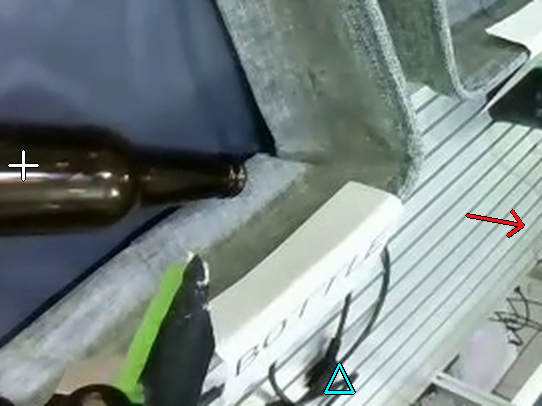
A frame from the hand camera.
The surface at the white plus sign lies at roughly 324 millimeters from the camera.
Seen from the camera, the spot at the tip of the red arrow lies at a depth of 1019 millimeters.
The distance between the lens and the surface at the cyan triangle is 819 millimeters.
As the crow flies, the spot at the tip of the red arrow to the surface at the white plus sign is 847 millimeters.
